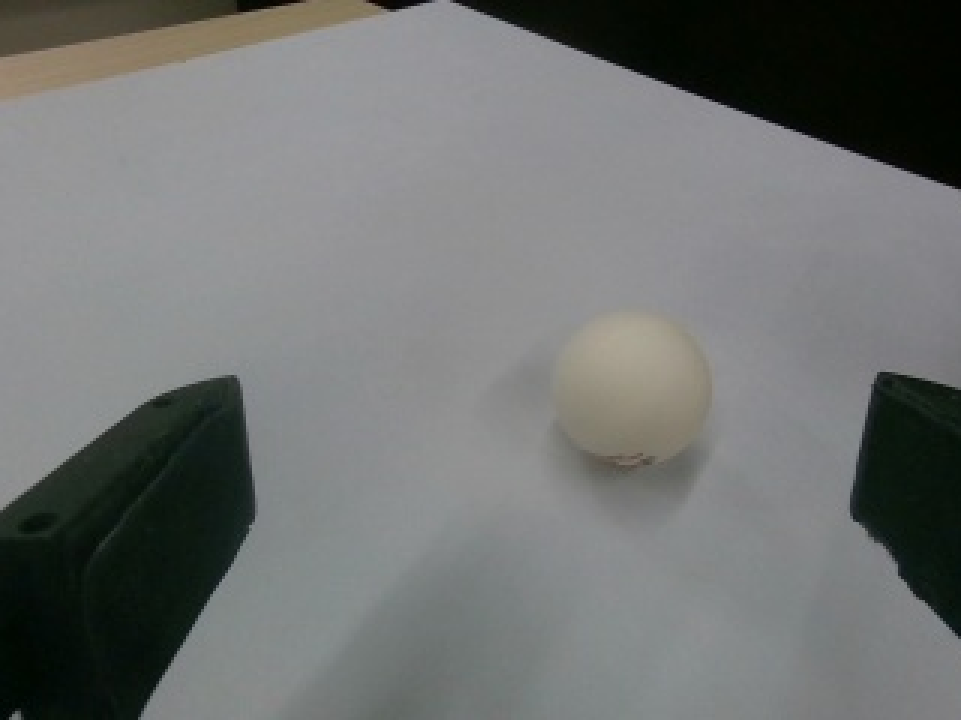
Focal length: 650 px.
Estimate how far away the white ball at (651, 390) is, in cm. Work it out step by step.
Physical span: about 3.8 cm
Endpoints: (554, 390), (710, 390)
Apparent span = 710 - 554 = 156 px
Distance = focal length * physical span / apparent span = 650 * 3.8 / 156 = 15.8 cm
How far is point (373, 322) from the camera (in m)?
0.207
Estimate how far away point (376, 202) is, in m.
0.258
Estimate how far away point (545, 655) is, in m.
0.138
